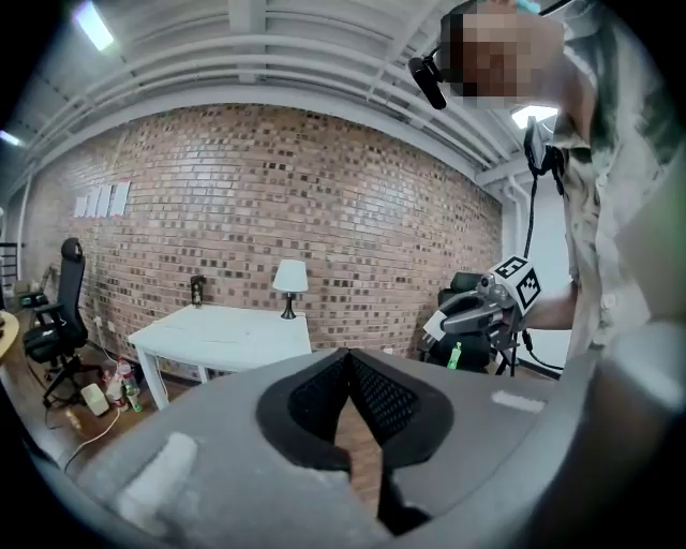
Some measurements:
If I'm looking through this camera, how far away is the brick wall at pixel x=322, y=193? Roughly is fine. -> 1.09 meters
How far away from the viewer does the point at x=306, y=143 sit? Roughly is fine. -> 1.02 meters
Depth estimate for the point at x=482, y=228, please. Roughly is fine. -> 1.77 meters
